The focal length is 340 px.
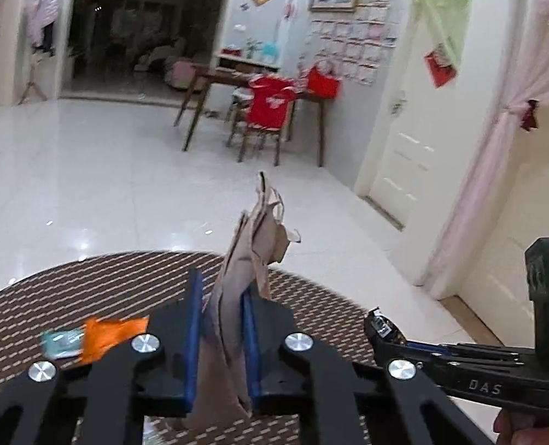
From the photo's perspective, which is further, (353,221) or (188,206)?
(353,221)

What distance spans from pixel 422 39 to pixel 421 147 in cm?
95.1

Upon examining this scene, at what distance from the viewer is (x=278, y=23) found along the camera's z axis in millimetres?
4401

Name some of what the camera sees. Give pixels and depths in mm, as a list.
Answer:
- small teal packet (59, 342): 280 mm
- round polka-dot table (7, 331): 261 mm
- crumpled brown paper bag (242, 286): 109 mm

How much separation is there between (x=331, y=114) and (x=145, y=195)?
89.89 inches

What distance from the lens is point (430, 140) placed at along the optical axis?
8.231 ft

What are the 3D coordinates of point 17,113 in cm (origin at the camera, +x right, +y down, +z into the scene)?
(-290.9, -122.0, 287.9)

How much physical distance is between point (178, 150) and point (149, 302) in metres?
2.880

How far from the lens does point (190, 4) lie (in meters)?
4.356

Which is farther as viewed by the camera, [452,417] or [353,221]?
[353,221]

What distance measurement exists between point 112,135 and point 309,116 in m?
2.235

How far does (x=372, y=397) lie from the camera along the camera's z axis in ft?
0.225

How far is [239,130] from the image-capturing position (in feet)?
11.830

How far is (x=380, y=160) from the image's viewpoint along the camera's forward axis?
10.082 ft

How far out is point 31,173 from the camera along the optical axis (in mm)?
1909

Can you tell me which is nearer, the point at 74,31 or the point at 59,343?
the point at 59,343

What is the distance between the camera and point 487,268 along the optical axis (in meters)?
1.856

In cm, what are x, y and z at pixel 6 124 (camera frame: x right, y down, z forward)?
(-273.0, -98.2, 253.9)
